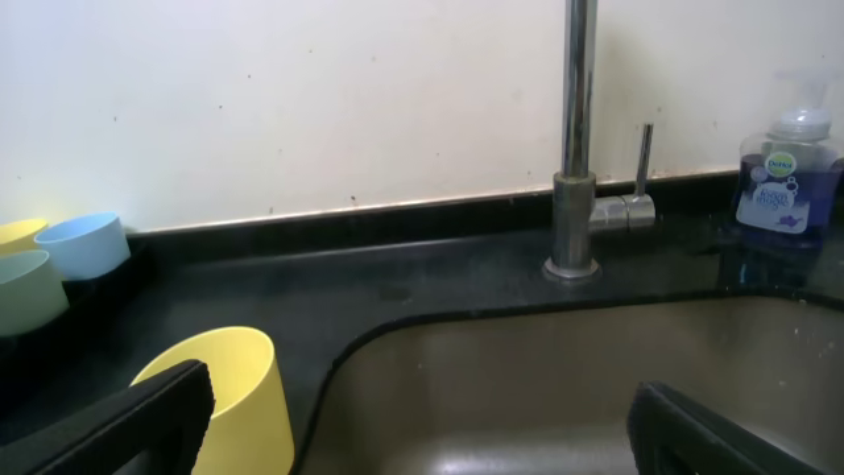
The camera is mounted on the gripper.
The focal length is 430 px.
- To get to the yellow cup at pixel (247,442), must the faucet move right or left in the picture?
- Left.
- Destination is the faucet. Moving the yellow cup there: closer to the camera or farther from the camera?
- Farther.
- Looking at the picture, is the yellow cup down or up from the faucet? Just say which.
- Down.
